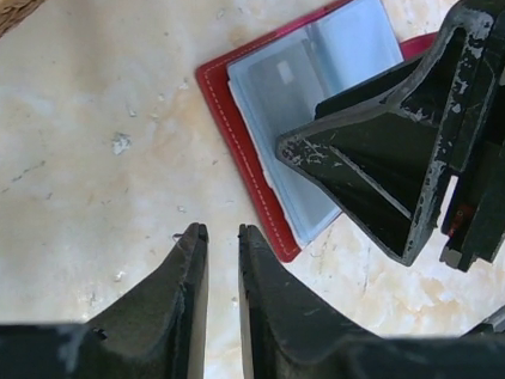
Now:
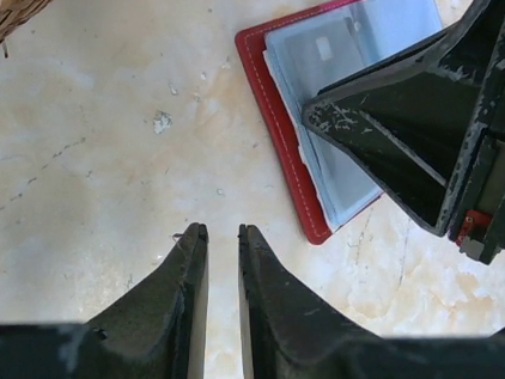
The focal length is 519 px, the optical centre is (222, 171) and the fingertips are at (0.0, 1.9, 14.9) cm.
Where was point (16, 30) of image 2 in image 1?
out of view
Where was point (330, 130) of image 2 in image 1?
[303, 164]
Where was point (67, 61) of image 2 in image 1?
[25, 88]
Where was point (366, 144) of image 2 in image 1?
[337, 177]
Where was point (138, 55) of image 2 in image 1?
[95, 80]
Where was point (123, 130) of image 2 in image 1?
[83, 153]
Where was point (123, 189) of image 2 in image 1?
[84, 209]
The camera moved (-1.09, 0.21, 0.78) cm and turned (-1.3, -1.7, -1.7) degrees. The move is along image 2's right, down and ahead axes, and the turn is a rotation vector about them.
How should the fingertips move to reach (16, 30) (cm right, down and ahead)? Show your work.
In image 1: out of view, so can't triangulate
Depth ≈ 17.0 cm
Right of the camera = (x − centre x) × depth ÷ focal length = (16 − 222) × 17.0 ÷ 519 = -6.7 cm
Down from the camera = (y − centre y) × depth ÷ focal length = (30 − 171) × 17.0 ÷ 519 = -4.6 cm
From the fingertips = (right, down, depth) − fingertips = (-6.7, -4.6, 17.0) − (0.0, 1.9, 14.9) = (-6.7, -6.5, 2.1) cm
Between the fingers? no
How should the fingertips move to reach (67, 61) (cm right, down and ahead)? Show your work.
In image 1: (25, 88)
Lens distortion: small
With the camera's turn undone = (25, 88) rotated by (1.3, 1.7, 1.7) degrees = (44, 71)
Parallax in x = 44 − 67 = -23 px
Pixels from centre = 44 − 222 = -178 px
Depth = (focal length × move right − pixels from centre × move ahead) ÷ parallax = (519 × (-1.09) − (-178) × 0.78) ÷ (-23) = (-565.71 − (-138.84)) ÷ (-23) = -426.87 ÷ (-23) = 18.6 cm
Right of the camera = (x − centre x) × depth ÷ focal length = (67 − 222) × 18.6 ÷ 519 = -5.6 cm
Down from the camera = (y − centre y) × depth ÷ focal length = (61 − 171) × 18.6 ÷ 519 = -3.9 cm
From the fingertips = (right, down, depth) − fingertips = (-5.6, -3.9, 18.6) − (0.0, 1.9, 14.9) = (-5.6, -5.8, 3.7) cm
Between the fingers? no
